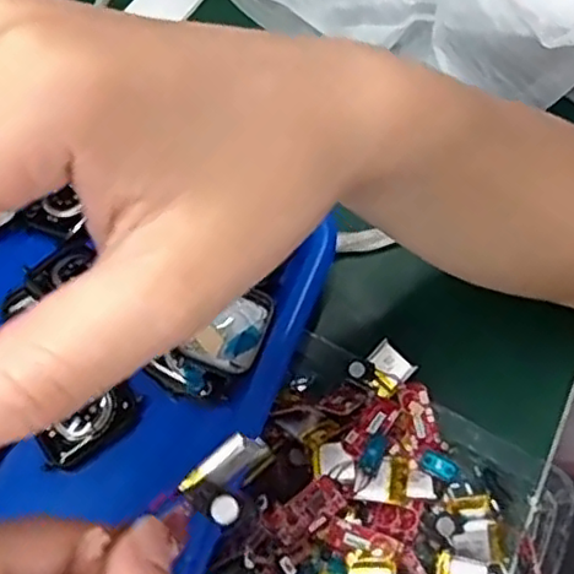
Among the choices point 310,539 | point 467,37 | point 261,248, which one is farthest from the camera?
point 467,37

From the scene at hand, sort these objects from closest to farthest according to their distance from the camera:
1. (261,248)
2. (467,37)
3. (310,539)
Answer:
(261,248) < (310,539) < (467,37)

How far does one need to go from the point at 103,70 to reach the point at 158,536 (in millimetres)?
116

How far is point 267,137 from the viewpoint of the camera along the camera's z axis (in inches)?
5.80

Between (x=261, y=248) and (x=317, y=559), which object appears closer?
(x=261, y=248)

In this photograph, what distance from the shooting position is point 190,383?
329 mm

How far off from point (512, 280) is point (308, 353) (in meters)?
0.101

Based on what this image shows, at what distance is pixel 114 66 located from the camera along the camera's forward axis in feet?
0.382

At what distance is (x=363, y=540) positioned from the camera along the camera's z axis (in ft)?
1.012

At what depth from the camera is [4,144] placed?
112 mm

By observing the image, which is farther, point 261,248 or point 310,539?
point 310,539

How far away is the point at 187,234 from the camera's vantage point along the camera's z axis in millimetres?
135

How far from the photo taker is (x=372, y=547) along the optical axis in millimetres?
306

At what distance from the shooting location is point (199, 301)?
13.9 centimetres

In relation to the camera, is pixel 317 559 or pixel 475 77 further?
pixel 475 77

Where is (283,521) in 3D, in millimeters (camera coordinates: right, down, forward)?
(-1, 90, 310)

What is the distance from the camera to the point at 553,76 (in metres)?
0.352

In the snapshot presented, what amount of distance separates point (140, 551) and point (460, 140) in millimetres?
133

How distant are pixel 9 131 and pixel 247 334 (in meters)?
0.227

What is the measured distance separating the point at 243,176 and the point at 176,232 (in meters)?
0.019

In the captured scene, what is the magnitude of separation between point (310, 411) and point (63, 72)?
0.783 ft

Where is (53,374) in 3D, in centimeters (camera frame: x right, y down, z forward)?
(-3.9, 1.4, 12.5)

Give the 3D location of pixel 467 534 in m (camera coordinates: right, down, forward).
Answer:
(0.073, 0.097, 0.317)
